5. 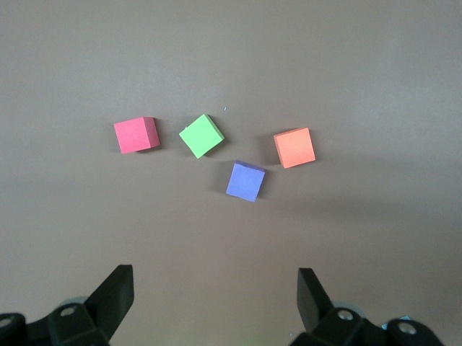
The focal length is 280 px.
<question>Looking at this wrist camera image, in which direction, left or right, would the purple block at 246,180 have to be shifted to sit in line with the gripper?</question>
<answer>left</answer>
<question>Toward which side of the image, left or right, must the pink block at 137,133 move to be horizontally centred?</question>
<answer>right</answer>
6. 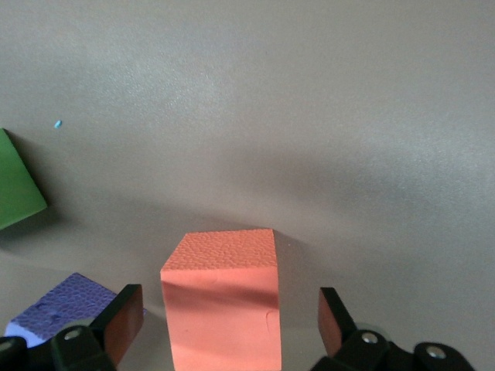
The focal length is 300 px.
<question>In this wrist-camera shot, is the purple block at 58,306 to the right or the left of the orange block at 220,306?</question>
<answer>left</answer>
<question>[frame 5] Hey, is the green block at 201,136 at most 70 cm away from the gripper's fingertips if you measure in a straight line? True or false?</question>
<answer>true</answer>
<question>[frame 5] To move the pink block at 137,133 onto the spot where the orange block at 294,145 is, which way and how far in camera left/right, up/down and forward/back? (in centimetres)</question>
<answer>29.1 cm right, 2.5 cm down, 1.2 cm back</answer>
